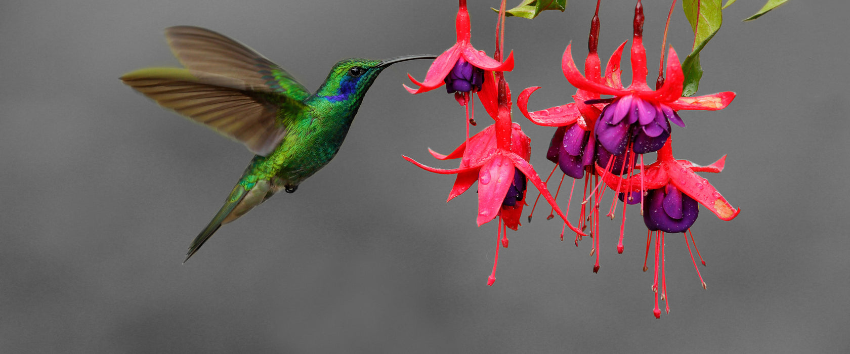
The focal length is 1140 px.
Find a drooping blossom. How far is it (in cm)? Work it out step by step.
Pixel: (671, 205)
Endpoints: (659, 316), (669, 138)
Apparent span = √((669 − 659)² + (316 − 138)²) = 178 px
True span ≈ 5.4 cm
Depth = focal length × true span / apparent span = 1140 × 5.4 / 178 = 34.6 cm
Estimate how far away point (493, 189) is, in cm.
34.6
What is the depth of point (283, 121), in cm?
43.9
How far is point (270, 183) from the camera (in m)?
0.463
